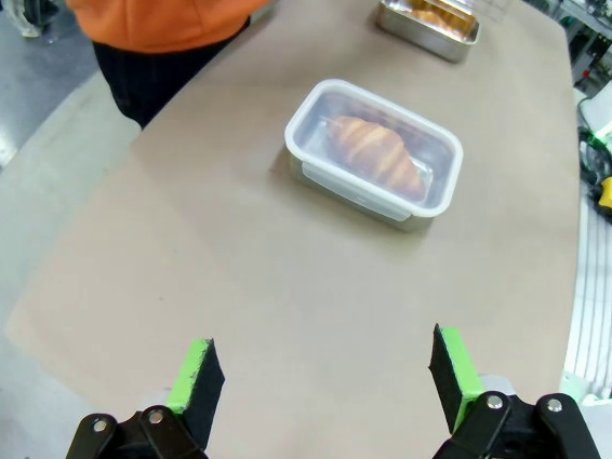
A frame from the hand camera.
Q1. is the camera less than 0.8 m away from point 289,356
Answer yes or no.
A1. Yes.

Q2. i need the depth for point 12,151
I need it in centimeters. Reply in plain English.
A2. Measured from the camera, point 12,151 is 132.0 cm away.

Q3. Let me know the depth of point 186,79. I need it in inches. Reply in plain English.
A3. Point 186,79 is at a depth of 22.1 in.

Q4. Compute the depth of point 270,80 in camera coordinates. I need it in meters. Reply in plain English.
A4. Point 270,80 appears at a camera distance of 0.519 m.

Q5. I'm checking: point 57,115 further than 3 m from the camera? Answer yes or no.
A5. No.

